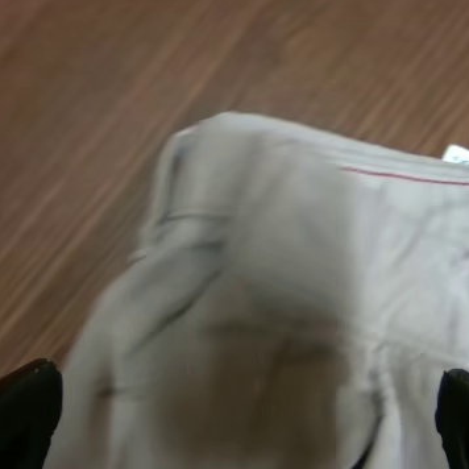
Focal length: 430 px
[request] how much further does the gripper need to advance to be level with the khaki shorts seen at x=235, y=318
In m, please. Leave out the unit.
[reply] 0.05
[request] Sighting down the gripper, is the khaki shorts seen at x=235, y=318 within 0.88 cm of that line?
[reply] no
